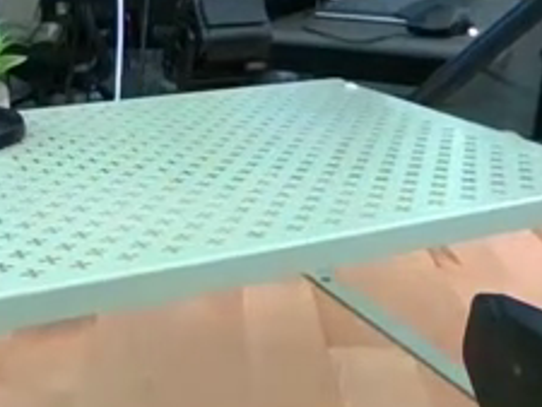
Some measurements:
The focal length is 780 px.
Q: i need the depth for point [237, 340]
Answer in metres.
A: 0.477 m
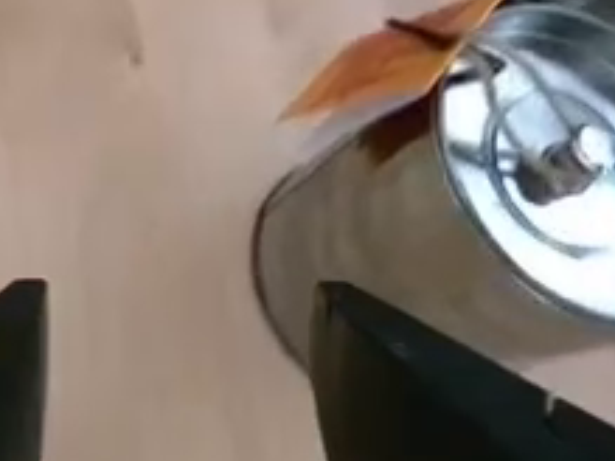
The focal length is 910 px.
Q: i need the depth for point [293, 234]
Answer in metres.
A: 0.253 m
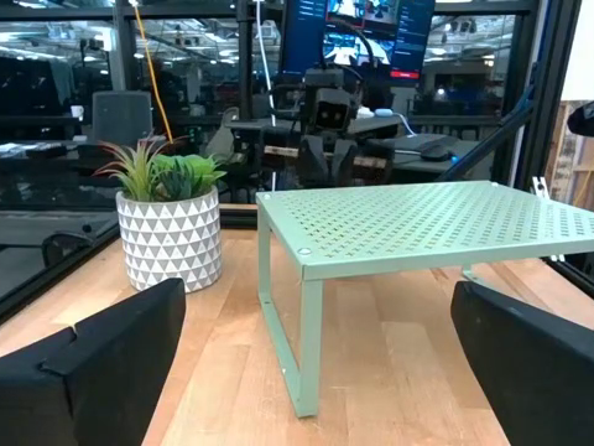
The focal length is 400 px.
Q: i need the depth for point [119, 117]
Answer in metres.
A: 2.970 m
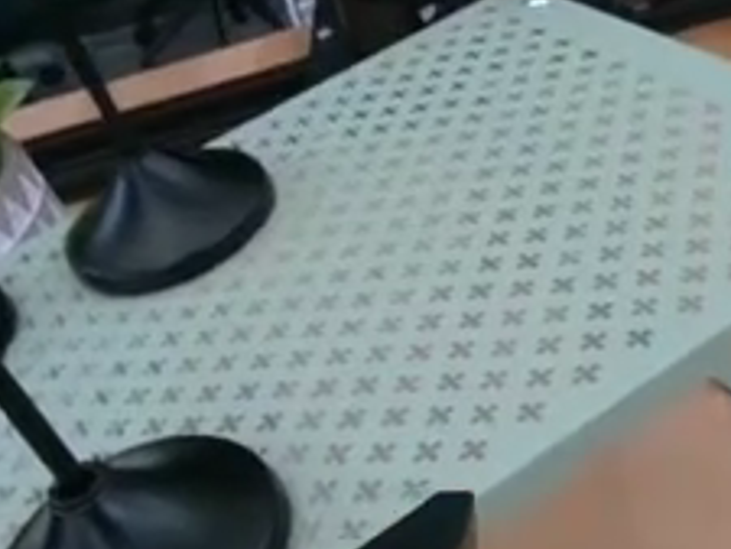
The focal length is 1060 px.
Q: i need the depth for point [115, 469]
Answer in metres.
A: 0.229 m
